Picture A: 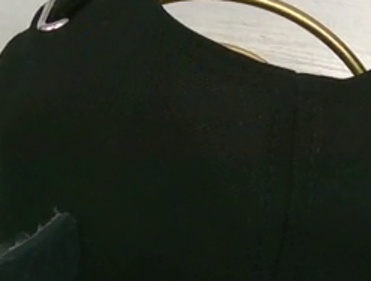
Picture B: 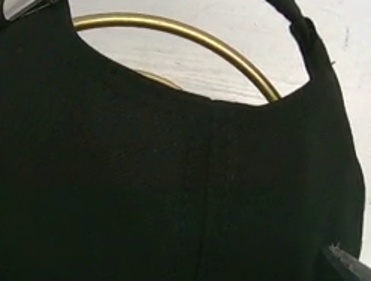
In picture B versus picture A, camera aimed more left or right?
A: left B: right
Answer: B
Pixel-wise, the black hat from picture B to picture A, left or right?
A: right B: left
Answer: A
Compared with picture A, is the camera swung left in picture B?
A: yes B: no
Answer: B
